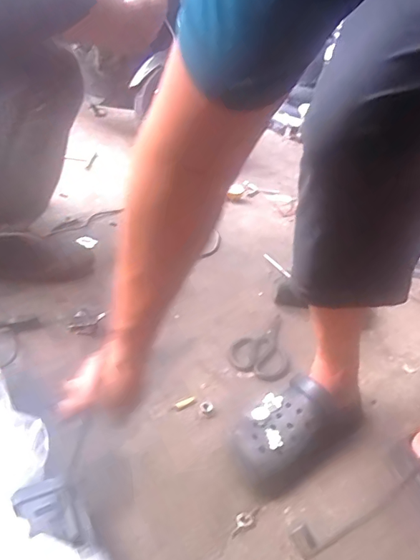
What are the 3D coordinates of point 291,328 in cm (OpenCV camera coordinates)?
(16.0, 9.8, 87.6)

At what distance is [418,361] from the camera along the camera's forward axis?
0.84m

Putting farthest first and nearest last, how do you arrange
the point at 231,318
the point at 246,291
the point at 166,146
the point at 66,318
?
the point at 246,291
the point at 231,318
the point at 66,318
the point at 166,146

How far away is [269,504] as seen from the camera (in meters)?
0.54

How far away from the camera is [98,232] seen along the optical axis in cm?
111.5

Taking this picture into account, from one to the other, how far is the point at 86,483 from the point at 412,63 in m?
0.54

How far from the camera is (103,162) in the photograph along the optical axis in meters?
1.56

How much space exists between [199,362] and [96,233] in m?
0.51

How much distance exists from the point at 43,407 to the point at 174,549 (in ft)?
0.87

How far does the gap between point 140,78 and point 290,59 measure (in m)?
1.52

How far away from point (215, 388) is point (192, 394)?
1.58 inches

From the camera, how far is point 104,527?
48.7 cm

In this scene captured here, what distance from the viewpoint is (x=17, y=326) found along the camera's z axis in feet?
2.46

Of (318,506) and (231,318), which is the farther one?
(231,318)

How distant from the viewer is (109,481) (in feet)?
1.77

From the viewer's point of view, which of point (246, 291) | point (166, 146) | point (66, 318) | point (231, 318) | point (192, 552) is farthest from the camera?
point (246, 291)

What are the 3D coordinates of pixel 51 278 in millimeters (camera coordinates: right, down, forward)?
(-318, -1, 879)

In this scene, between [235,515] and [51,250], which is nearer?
[235,515]

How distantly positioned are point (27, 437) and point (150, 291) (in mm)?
265

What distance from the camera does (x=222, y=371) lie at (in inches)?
29.28

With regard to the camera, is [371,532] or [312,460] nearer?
[371,532]

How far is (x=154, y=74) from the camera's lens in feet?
5.31

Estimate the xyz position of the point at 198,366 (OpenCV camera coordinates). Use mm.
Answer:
(-20, 146, 743)
